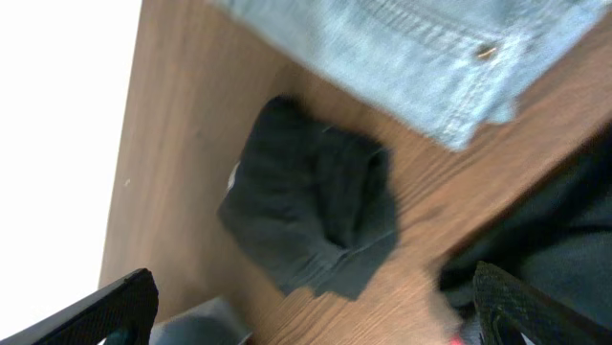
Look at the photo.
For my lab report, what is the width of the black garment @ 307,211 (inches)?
5.9 in.
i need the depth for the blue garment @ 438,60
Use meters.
0.161 m.
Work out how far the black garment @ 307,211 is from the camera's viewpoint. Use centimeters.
24.2 cm.
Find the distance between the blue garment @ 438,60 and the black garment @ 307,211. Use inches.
5.4 in.
